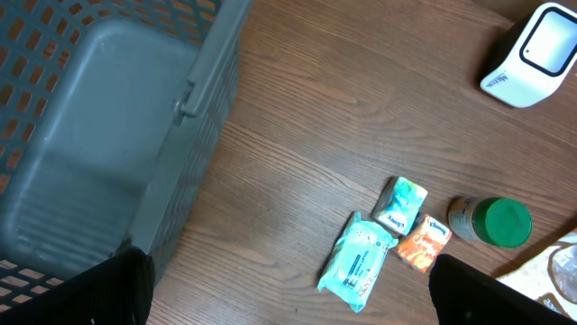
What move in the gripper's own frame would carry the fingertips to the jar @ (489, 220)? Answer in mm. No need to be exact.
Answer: 263 mm right, 163 mm down, 239 mm forward
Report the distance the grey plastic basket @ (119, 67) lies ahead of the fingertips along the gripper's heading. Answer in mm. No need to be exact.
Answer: approximately 372 mm
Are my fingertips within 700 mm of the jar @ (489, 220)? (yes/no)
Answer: yes
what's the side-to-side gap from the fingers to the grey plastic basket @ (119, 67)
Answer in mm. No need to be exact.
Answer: 250 mm left
